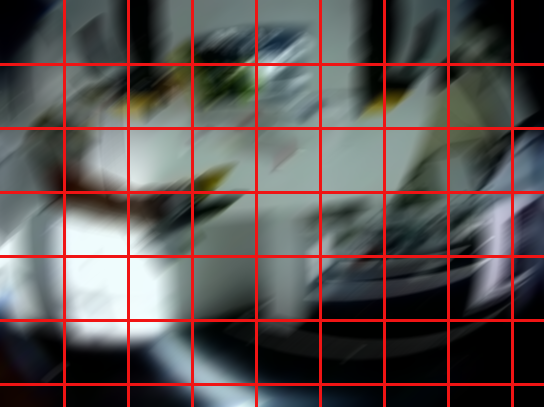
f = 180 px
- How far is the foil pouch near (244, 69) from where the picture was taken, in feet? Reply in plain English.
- The camera is separated from the foil pouch near (244, 69) by 0.6 ft.
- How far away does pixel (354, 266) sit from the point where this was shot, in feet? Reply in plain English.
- The z-distance from the camera to pixel (354, 266) is 15.0 ft.
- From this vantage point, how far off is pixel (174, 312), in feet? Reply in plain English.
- Looking through the camera, pixel (174, 312) is about 6.8 ft away.
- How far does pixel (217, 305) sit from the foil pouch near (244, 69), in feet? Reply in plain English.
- Pixel (217, 305) lies at a distance from the foil pouch near (244, 69) of about 11.3 ft.
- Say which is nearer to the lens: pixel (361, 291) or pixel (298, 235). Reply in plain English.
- Checking pixel (361, 291) against pixel (298, 235), the one with less depth is pixel (298, 235).
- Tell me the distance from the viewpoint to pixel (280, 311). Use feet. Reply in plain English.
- The distance from the camera to pixel (280, 311) is 8.6 ft.
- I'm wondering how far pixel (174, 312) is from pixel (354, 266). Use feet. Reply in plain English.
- Measured in 3D, the distance from pixel (354, 266) to pixel (174, 312) is 15.7 ft.
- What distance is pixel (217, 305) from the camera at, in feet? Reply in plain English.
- From the lens, pixel (217, 305) is about 8.9 ft away.
